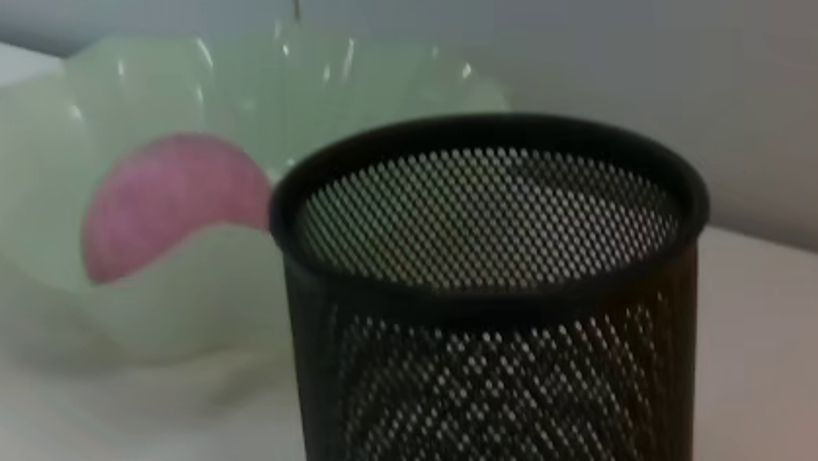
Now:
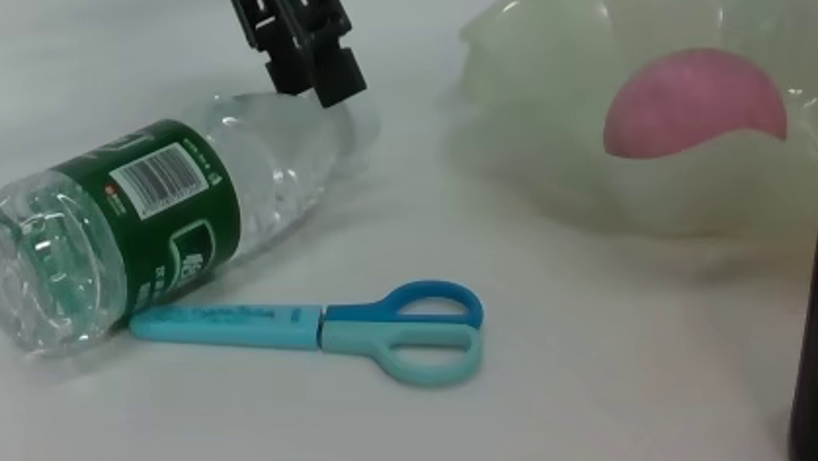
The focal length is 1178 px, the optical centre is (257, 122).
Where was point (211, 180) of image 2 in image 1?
out of view
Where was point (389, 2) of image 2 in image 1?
out of view
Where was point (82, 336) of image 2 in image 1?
out of view
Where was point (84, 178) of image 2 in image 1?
out of view
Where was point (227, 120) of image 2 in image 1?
out of view
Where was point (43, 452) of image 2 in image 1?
out of view
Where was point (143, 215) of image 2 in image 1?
out of view
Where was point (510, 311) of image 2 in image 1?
out of view
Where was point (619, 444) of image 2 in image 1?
out of view
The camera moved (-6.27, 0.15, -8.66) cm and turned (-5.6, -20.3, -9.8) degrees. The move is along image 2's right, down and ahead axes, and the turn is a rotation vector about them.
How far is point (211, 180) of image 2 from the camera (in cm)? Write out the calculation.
Same point in image 1: out of view, so can't triangulate
Estimated depth ≈ 42.4 cm
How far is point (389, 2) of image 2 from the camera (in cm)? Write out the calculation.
Same point in image 1: out of view, so can't triangulate
Estimated depth ≈ 73.6 cm
